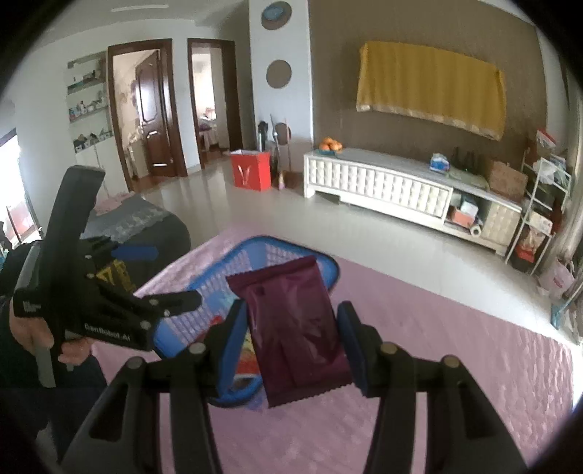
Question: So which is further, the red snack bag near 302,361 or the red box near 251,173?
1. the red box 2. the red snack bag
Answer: 1. the red box

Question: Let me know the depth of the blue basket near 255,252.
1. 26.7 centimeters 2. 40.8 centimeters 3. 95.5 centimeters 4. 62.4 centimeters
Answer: 2. 40.8 centimeters

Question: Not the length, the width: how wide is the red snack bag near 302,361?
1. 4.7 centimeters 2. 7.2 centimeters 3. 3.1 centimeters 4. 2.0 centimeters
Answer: 1. 4.7 centimeters

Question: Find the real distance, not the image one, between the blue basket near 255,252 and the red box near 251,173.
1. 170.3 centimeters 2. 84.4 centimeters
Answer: 1. 170.3 centimeters

